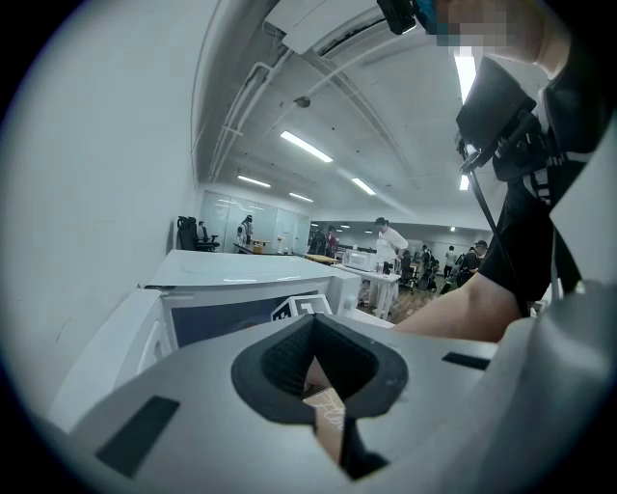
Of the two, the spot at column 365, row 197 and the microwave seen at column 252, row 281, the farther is the spot at column 365, row 197.
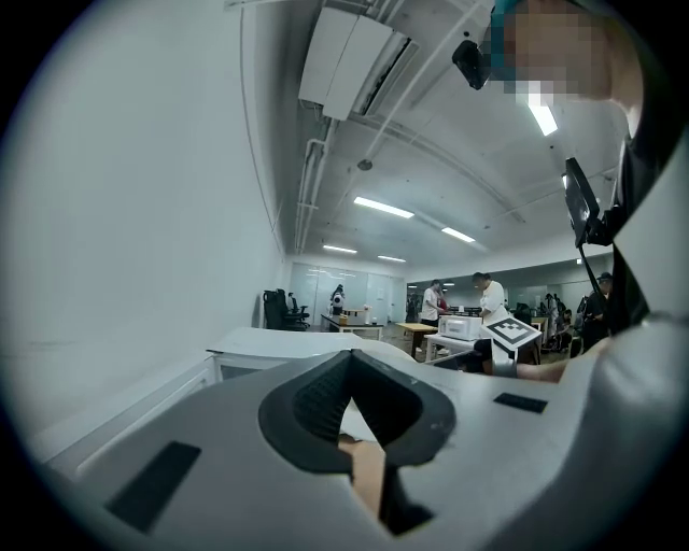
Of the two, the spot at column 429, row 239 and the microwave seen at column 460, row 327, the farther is the spot at column 429, row 239.
